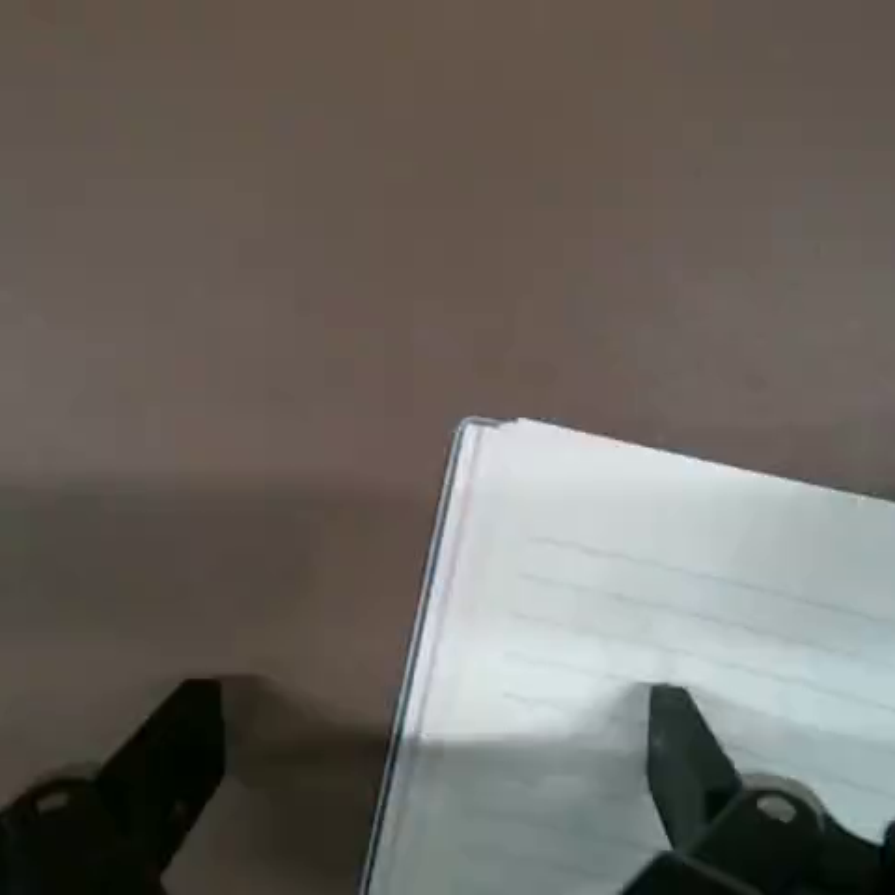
The notebook lies roughly 9 cm from the fingertips.
